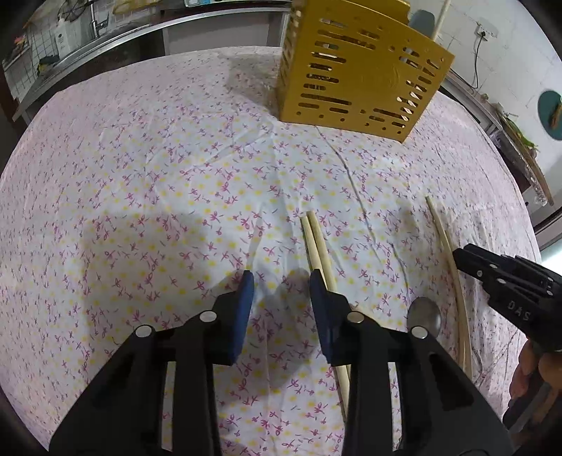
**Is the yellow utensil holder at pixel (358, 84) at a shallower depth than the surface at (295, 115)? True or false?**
True

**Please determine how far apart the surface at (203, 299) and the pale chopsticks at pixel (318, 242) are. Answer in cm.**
8.1 centimeters

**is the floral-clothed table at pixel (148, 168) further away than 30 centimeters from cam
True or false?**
False

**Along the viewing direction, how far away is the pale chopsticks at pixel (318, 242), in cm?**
14.1 centimeters

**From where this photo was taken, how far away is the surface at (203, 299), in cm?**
11.5 centimeters

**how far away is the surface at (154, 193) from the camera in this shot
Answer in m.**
0.136 meters

